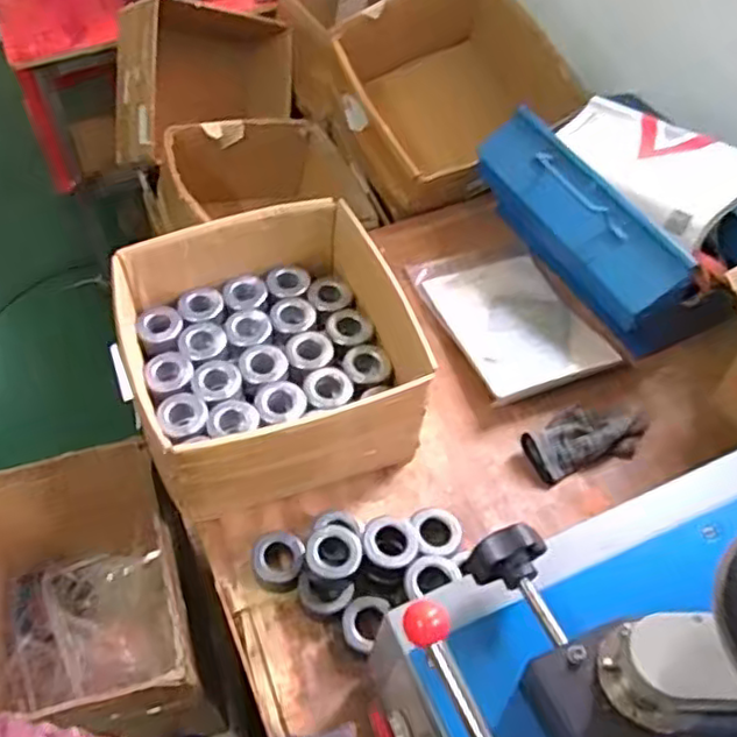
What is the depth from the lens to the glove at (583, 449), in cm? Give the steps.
Edges: (526, 461), (642, 416)
Actual size across the view: about 15.7 cm
Size in pixels = sqrt((642 - 526)^2 + (461 - 416)^2) = 124 px
Focal length: about 720 px
Distance from the camera = focal length * actual size / size in pixels = 720 * 15.7 / 124 = 91.2 cm
